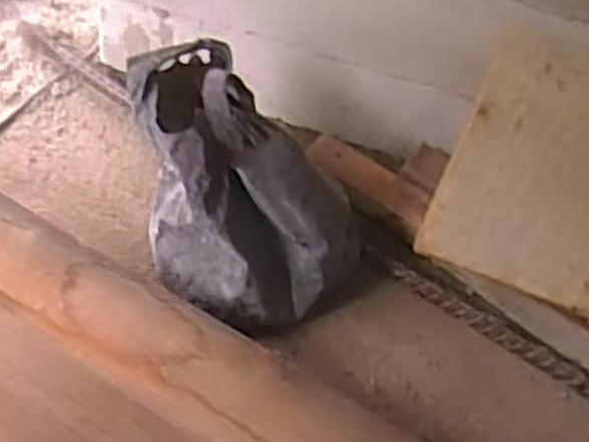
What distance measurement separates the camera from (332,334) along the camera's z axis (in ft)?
2.29

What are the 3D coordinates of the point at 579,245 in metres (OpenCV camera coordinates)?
(0.215, 0.022, 0.654)

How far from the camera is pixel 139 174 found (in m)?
0.76

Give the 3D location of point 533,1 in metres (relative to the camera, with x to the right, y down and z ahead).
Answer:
(0.172, -0.160, 0.647)

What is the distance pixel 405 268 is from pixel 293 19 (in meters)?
0.24

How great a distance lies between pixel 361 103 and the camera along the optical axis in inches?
30.22

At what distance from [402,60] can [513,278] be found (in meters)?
0.20

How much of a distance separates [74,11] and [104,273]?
1.315ft

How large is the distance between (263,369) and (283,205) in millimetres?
126

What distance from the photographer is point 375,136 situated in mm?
799

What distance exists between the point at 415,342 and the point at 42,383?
1.101ft

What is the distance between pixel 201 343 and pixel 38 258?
14.7 cm

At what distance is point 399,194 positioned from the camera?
0.73 metres

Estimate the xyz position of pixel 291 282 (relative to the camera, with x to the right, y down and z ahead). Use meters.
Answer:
(-0.004, 0.054, 0.672)

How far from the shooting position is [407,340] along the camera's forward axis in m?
0.71

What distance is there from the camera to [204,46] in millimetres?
604

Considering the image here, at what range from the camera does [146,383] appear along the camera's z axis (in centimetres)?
54.8

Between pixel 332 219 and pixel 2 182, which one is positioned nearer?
pixel 332 219

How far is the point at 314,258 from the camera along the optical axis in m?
0.64
